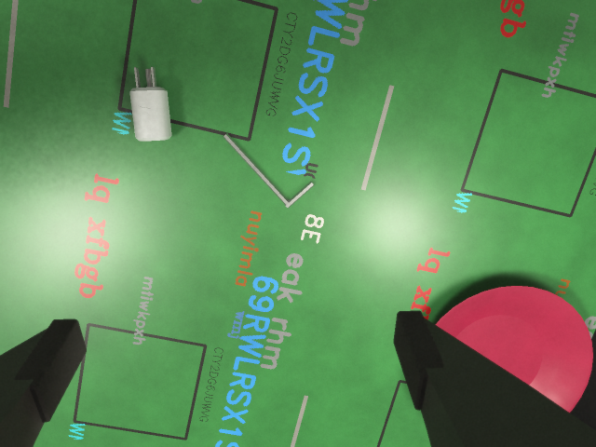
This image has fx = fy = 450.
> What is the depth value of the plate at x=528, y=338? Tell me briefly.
About 44.6 cm from the camera.
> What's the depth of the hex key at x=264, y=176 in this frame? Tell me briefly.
Roughly 39.1 cm from the viewpoint.
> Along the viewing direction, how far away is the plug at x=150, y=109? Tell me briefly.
About 34.8 cm.
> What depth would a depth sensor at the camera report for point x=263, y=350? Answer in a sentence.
Its depth is about 43.6 cm.
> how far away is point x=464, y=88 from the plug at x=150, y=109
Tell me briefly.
approx 26.2 cm
